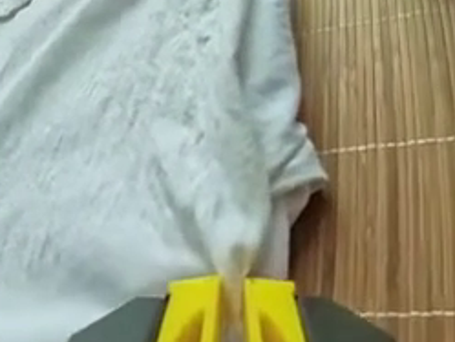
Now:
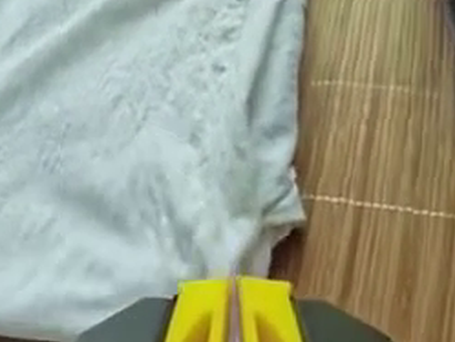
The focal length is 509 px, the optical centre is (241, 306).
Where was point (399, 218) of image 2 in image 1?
[441, 151]
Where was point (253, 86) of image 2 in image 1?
[239, 44]
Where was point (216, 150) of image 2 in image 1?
[210, 122]
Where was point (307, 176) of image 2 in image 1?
[323, 129]
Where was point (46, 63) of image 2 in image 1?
[35, 87]
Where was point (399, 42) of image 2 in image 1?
out of view
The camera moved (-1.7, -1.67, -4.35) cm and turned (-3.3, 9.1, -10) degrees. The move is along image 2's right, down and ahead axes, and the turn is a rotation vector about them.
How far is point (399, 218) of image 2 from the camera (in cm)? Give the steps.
Same point in image 1: (441, 151)
Lens distortion: too large to triangulate
Estimated depth ≈ 22.9 cm
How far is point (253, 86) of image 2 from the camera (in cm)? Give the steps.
Same point in image 1: (239, 44)
Lens distortion: too large to triangulate
Estimated depth ≈ 23.7 cm
